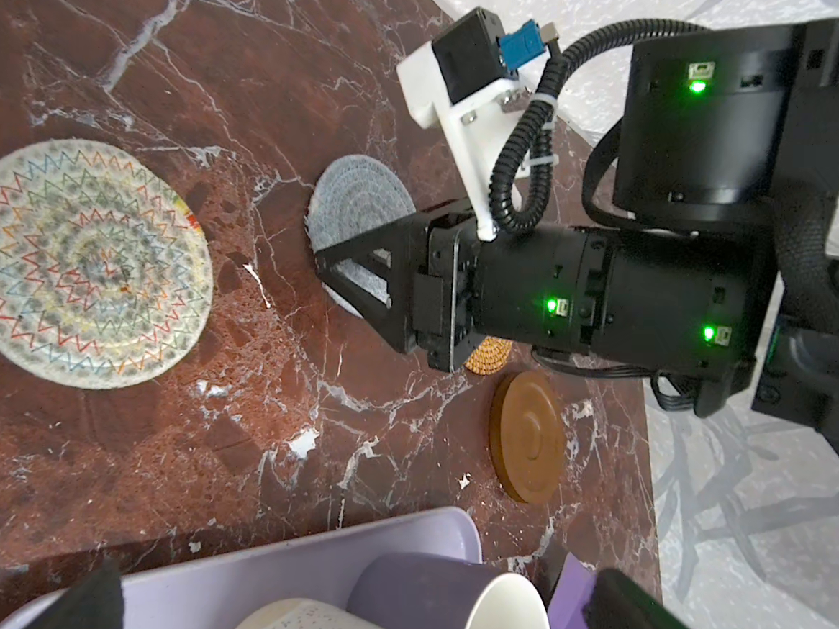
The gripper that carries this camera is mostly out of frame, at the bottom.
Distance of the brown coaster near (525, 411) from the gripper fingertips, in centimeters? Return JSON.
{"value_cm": 38.1}

